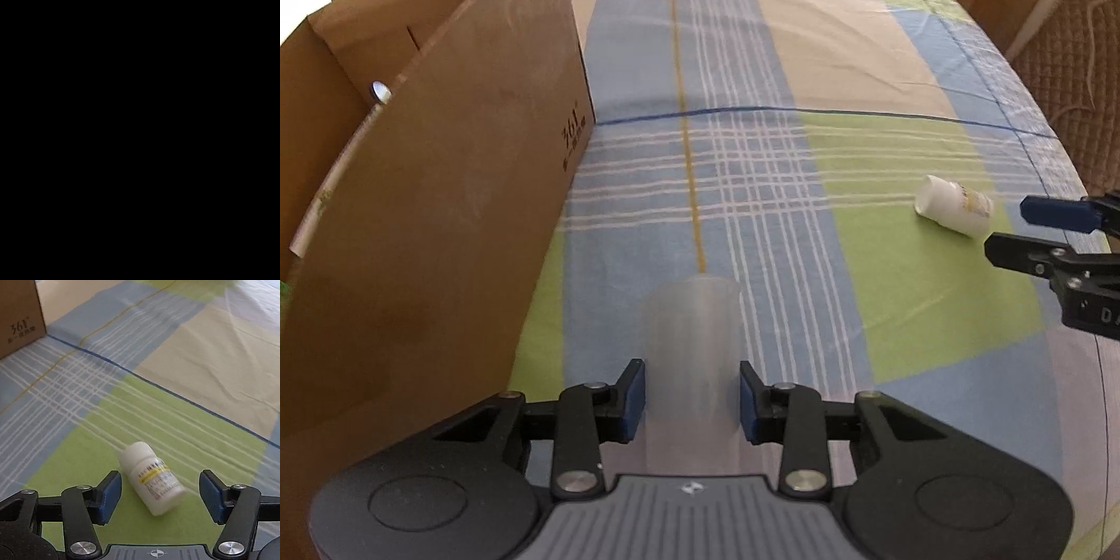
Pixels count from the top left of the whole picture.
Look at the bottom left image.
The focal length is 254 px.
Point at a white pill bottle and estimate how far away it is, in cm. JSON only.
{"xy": [154, 482], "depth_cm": 15.6}
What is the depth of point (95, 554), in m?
0.056
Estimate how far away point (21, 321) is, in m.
0.245
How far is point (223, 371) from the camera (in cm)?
25.5
